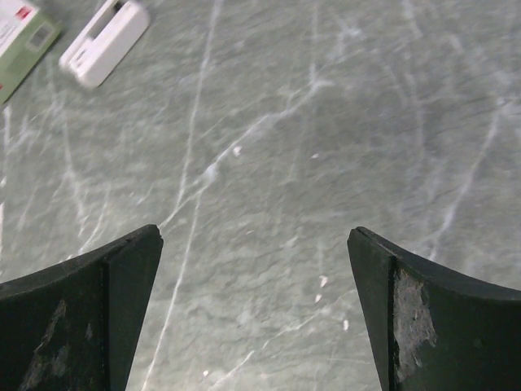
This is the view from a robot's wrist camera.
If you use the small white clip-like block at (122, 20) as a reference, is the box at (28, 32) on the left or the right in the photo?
left
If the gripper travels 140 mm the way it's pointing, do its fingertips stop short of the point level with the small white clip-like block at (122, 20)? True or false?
true
